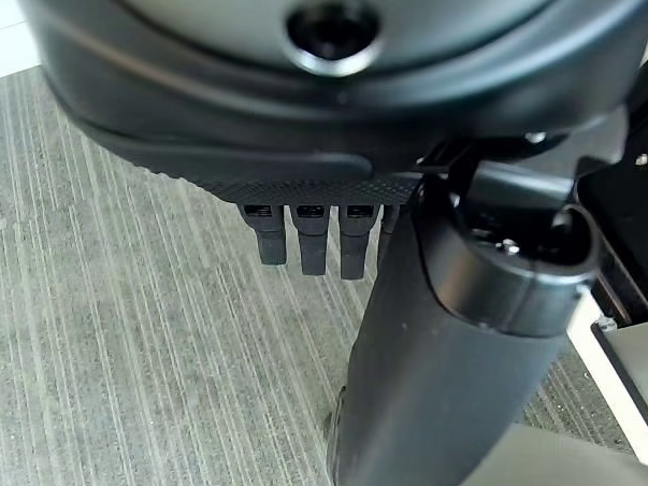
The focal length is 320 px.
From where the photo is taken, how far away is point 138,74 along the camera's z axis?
4.6 centimetres

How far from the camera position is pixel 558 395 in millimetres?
504

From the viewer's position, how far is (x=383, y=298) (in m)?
0.067

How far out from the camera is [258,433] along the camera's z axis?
51.1 cm

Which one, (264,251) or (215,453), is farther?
(215,453)

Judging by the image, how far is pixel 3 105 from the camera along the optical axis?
0.760m

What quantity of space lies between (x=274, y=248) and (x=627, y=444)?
2.213 feet

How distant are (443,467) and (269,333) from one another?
52.1cm

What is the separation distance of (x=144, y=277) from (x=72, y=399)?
223mm

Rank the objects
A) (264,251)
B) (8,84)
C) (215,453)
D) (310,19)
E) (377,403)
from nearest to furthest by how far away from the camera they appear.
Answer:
1. (310,19)
2. (377,403)
3. (264,251)
4. (215,453)
5. (8,84)

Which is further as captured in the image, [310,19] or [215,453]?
[215,453]

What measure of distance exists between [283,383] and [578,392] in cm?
48.9

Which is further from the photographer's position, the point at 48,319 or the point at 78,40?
the point at 48,319

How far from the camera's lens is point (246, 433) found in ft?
1.680

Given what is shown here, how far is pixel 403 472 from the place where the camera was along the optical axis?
7.7 centimetres

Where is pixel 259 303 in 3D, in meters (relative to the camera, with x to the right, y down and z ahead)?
(-0.117, 0.110, 0.588)

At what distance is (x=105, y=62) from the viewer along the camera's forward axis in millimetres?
45

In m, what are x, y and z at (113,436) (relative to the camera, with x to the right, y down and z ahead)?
(-0.336, 0.308, 0.517)

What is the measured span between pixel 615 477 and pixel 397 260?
0.308 feet

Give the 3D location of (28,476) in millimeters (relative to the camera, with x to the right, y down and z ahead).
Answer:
(-460, 364, 494)

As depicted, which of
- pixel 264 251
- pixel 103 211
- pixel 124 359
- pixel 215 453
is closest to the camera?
pixel 264 251

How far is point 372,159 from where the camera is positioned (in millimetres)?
56

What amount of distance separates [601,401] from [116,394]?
2.624 ft
